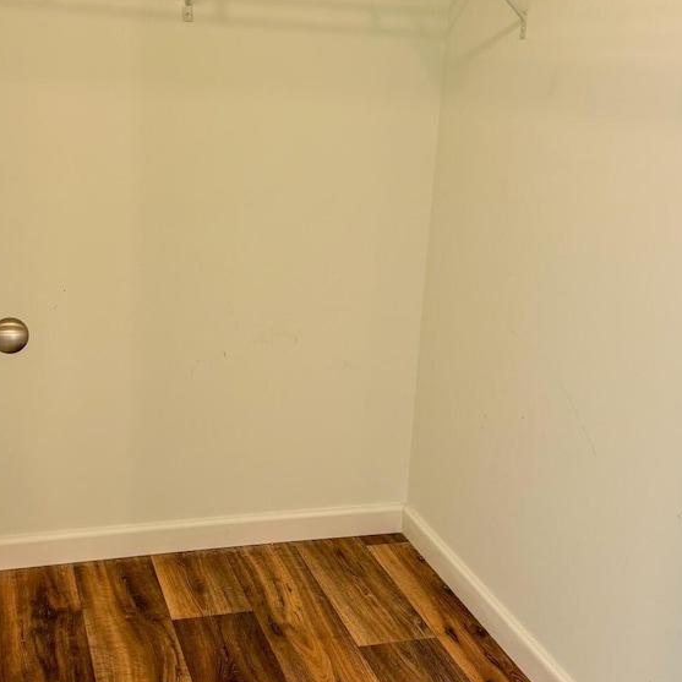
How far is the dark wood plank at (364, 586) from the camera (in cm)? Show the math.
Edge pixels: (298, 545), (430, 635)
True span ≈ 40.7 cm
Span in pixels = √((430 − 298)² + (635 − 545)²) = 160 px
Focal length ≈ 1040 px
Distance from the camera = focal length × true span / span in pixels = 1040 × 40.7 / 160 = 264.6 cm
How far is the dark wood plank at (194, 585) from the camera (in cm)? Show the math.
Edge pixels: (151, 557), (249, 610)
True span ≈ 28.0 cm
Span in pixels = √((249 − 151)² + (610 − 557)²) = 111 px
Distance from the camera = focal length × true span / span in pixels = 1040 × 28.0 / 111 = 262.3 cm
